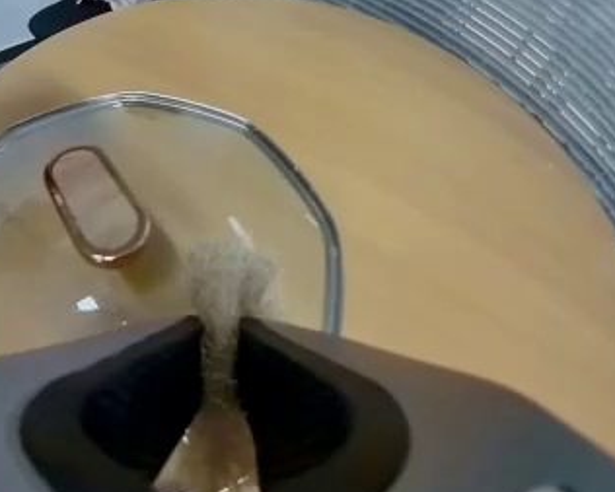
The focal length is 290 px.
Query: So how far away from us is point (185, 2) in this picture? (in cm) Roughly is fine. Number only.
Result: 35
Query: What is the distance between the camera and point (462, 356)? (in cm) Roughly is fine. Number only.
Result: 23
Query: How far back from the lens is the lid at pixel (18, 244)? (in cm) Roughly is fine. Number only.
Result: 14
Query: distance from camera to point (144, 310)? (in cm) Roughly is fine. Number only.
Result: 16
